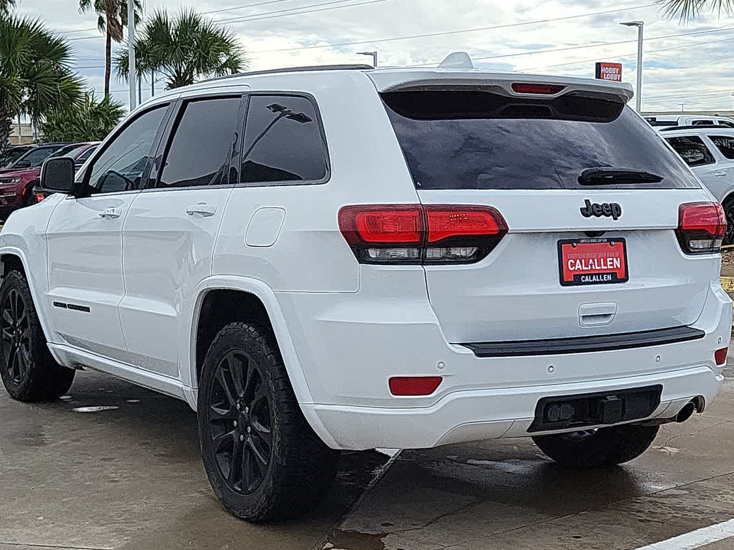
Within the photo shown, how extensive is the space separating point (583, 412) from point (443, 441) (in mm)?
545

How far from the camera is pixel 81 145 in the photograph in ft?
72.6

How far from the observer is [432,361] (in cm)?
392

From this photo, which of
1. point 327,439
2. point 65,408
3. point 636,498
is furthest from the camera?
point 65,408

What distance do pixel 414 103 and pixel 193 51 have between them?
29926 millimetres

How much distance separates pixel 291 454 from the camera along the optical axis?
4.26 m

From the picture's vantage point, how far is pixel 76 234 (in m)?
5.96

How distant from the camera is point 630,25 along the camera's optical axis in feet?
127

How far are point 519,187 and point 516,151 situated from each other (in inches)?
8.0

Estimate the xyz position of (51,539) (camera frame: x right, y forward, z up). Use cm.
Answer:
(-122, 439, -102)

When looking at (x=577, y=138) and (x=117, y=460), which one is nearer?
(x=577, y=138)

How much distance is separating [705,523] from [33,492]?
2860 millimetres

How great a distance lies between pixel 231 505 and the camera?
15.0 ft

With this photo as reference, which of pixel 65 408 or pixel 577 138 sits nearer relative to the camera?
pixel 577 138

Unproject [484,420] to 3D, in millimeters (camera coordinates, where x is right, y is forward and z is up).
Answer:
(411, 3988, -509)

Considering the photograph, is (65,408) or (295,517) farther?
(65,408)

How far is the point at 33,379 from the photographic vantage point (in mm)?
6613

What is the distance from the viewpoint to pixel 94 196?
19.4 ft

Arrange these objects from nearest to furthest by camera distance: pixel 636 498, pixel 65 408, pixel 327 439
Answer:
pixel 327 439 < pixel 636 498 < pixel 65 408

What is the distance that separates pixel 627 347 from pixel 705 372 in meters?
0.46

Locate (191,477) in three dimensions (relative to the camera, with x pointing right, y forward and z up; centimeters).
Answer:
(-81, 524, -93)

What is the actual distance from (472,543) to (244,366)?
1123 millimetres

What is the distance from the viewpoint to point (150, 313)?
519 centimetres
